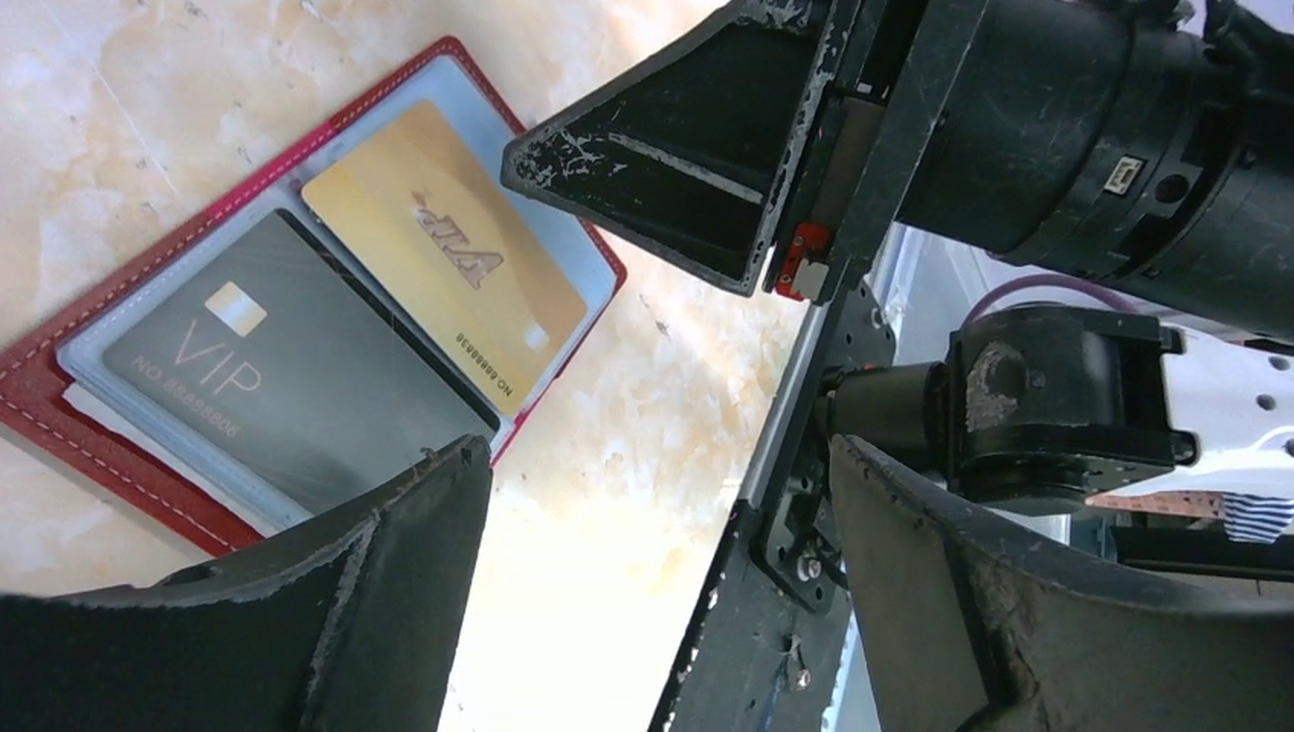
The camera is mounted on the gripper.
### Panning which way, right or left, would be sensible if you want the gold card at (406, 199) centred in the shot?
left

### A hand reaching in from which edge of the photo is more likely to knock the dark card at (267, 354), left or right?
left

